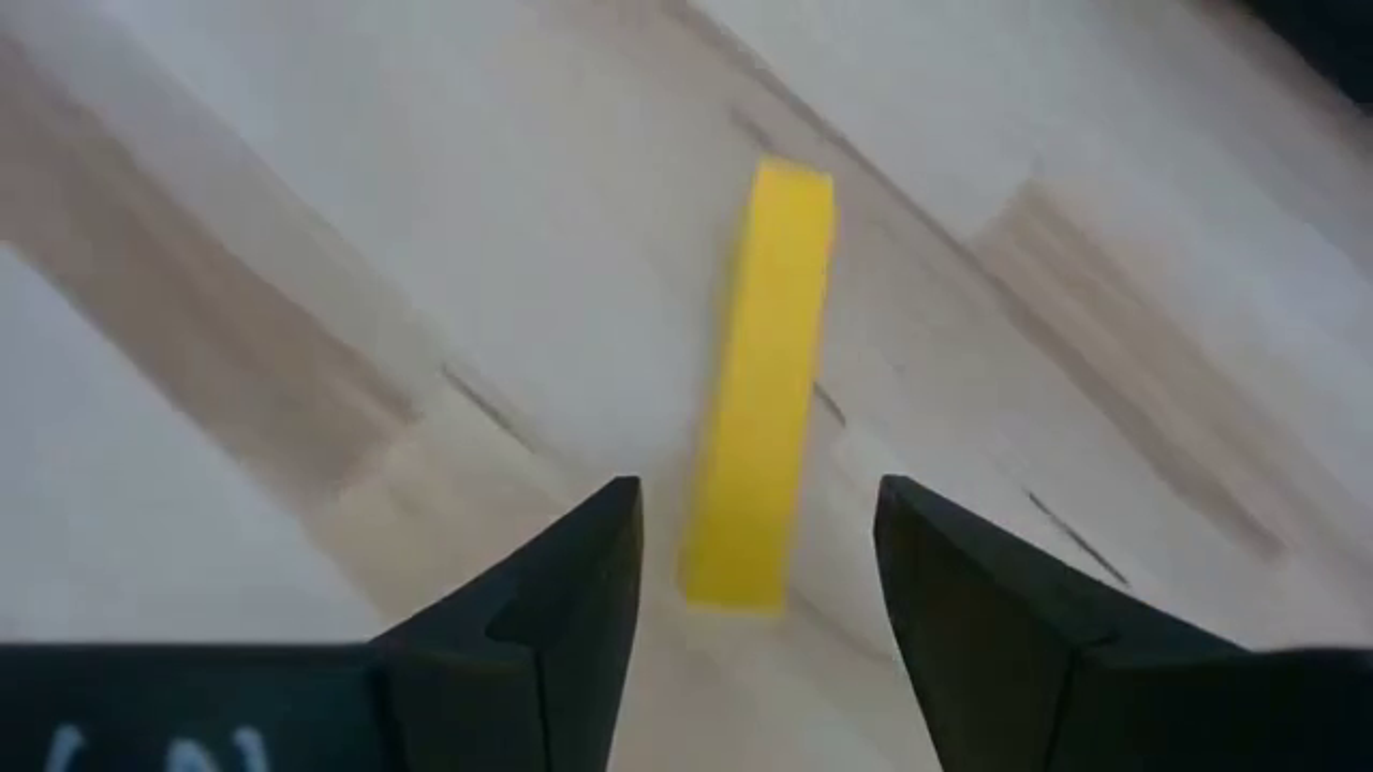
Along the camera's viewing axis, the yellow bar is 4.3 inches out.
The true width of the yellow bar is 0.6 inches.
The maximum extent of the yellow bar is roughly 2.9 inches.
